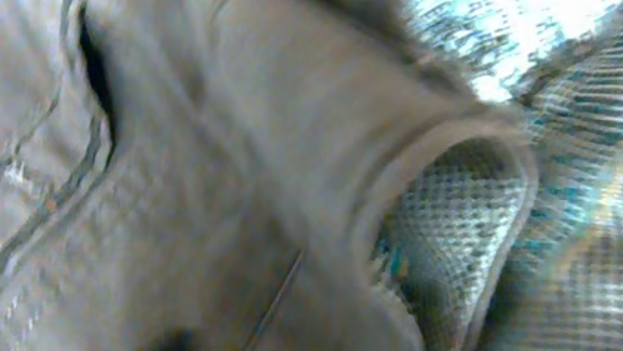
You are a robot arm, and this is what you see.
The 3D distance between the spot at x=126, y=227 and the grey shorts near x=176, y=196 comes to 1.6 cm.
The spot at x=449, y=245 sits 8.6 cm from the camera.
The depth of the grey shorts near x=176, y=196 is 12.2 cm.
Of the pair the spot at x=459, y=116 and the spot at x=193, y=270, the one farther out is the spot at x=193, y=270.
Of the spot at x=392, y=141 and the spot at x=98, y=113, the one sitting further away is the spot at x=98, y=113.
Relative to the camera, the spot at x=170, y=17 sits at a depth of 11.9 cm.
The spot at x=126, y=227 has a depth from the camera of 12.4 cm.
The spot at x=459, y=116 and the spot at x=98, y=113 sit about 9.8 cm from each other.
